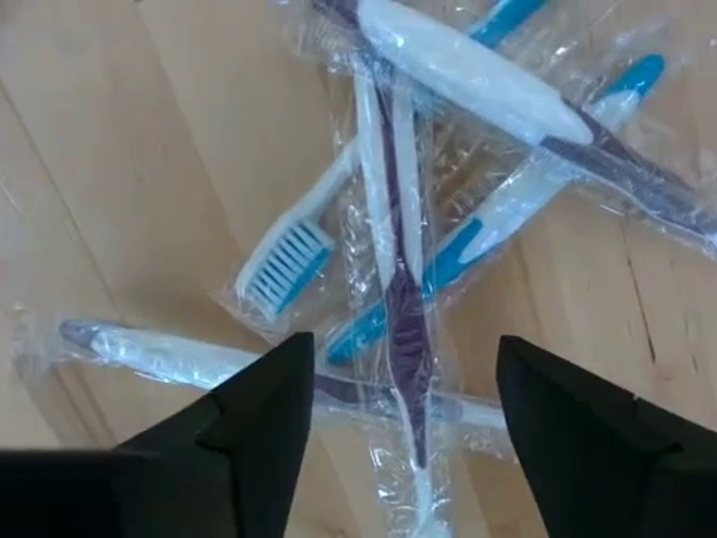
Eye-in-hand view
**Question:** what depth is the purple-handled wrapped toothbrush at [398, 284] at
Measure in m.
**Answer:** Roughly 0.130 m

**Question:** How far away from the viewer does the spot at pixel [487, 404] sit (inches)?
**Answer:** Roughly 6.2 in

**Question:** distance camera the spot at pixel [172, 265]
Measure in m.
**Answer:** Roughly 0.146 m

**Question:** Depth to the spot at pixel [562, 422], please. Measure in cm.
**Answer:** Roughly 7.7 cm

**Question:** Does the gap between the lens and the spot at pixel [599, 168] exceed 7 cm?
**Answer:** Yes

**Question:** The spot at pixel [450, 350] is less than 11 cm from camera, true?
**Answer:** No

